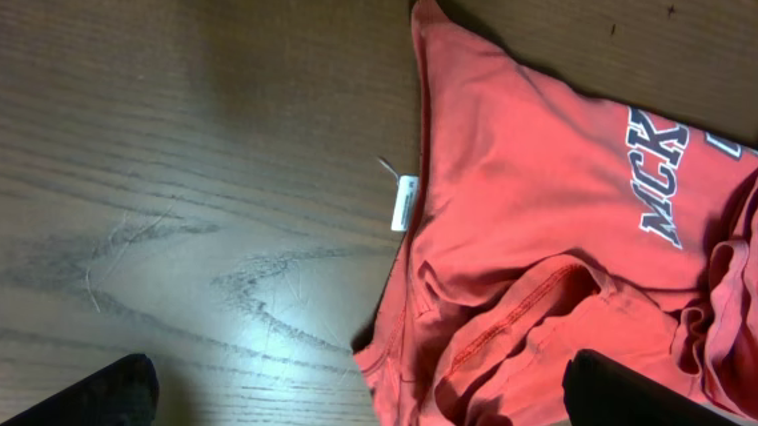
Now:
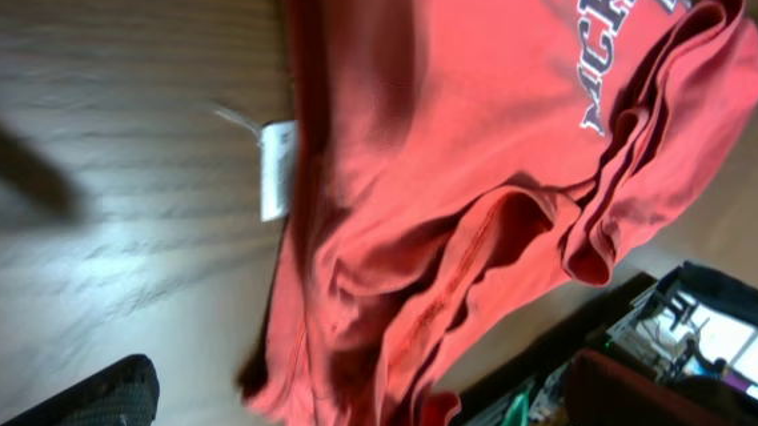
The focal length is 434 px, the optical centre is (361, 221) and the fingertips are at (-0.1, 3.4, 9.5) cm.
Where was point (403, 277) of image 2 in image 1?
[475, 298]
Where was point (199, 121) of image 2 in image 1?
[369, 165]
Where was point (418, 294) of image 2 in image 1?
[483, 313]
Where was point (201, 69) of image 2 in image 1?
[376, 141]
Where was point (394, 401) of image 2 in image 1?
[455, 393]
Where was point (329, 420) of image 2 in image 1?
[408, 407]
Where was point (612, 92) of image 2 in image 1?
[692, 217]
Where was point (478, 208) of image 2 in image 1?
[542, 267]
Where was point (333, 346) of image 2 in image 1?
[419, 335]
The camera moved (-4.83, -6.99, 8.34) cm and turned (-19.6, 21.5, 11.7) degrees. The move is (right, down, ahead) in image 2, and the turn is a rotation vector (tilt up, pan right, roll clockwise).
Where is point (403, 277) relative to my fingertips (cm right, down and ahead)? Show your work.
Match in image 1: (475, 298)
Lens distortion: small
Corrected for the turn = (475, 298) rotated by (19.6, -21.5, -11.7) degrees = (307, 140)
Parallax in y = 140 − 277 = -137 px
Pixels from centre = 140 − 221 = -81 px
Depth = (focal length × move down − pixels from centre × move ahead) / parallax = (434 × (-6.99) − (-81) × 8.34) / (-137) = (-3033.66 − (-675.54)) / (-137) = -2358.12 / (-137) = 17.2 cm
Right of the camera = (x − centre x) × depth / focal length = (403 − 361) × 17.2 / 434 = 1.7 cm
Down from the camera = (y − centre y) × depth / focal length = (277 − 221) × 17.2 / 434 = 2.2 cm
From the fingertips = (right, down, depth) − fingertips = (1.7, 2.2, 17.2) − (-0.1, 3.4, 9.5) = (1.8, -1.2, 7.7) cm
Would closing now pinch that exact spot? no
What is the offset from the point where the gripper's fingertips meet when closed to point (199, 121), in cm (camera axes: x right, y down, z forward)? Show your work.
Match in image 1: (369, 165)
Lens distortion: small
Corrected for the turn = (369, 165) rotated by (19.6, -21.5, -11.7) degrees = (157, 7)
Parallax in y = 7 − 121 = -114 px
Pixels from centre = 7 − 221 = -214 px
Depth = (focal length × move down − pixels from centre × move ahead) / parallax = (434 × (-6.99) − (-214) × 8.34) / (-114) = (-3033.66 − (-1784.76)) / (-114) = -1248.9 / (-114) = 11.0 cm
Right of the camera = (x − centre x) × depth / focal length = (199 − 361) × 11.0 / 434 = -4.1 cm
Down from the camera = (y − centre y) × depth / focal length = (121 − 221) × 11.0 / 434 = -2.5 cm
From the fingertips = (right, down, depth) − fingertips = (-4.1, -2.5, 11.0) − (-0.1, 3.4, 9.5) = (-4.0, -5.9, 1.5) cm
Would closing now pinch that exact spot? no
